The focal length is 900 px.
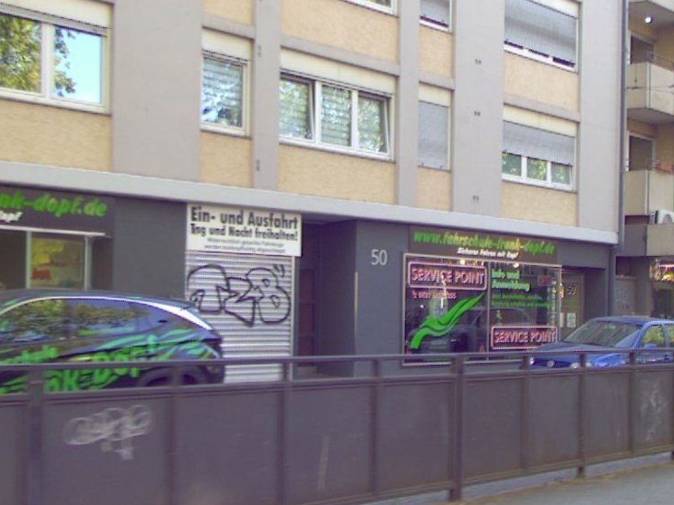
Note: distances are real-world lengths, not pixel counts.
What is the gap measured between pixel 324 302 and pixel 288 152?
327 cm

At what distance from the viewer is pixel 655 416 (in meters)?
7.43

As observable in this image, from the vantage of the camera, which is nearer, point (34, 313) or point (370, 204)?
point (34, 313)

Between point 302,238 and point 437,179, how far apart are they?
305cm

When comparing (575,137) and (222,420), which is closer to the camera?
(222,420)

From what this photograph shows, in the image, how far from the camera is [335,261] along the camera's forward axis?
17869 millimetres

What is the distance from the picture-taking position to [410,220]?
18344mm

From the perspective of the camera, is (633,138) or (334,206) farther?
(633,138)

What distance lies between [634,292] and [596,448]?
58.3 feet

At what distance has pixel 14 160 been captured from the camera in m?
12.9

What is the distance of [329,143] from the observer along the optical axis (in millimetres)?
17025

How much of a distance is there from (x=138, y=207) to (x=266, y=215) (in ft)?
8.10

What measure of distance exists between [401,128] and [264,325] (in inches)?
192

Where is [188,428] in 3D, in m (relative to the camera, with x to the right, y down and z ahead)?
(-0.76, 0.87, 4.58)

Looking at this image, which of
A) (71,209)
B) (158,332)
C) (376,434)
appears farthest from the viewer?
(71,209)

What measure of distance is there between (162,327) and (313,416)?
15.4 ft

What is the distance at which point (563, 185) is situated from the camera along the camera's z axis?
21.6 metres

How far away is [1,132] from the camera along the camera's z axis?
12993 mm

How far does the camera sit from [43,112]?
44.0 ft

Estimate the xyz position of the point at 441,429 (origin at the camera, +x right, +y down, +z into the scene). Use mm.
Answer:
(685, 1111, 5796)

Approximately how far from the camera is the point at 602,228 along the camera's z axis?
22.3 meters

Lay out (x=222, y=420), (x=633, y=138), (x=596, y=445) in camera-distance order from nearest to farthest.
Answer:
(x=222, y=420), (x=596, y=445), (x=633, y=138)

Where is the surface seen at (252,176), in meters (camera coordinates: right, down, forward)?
(-1.47, -1.26, 15.73)
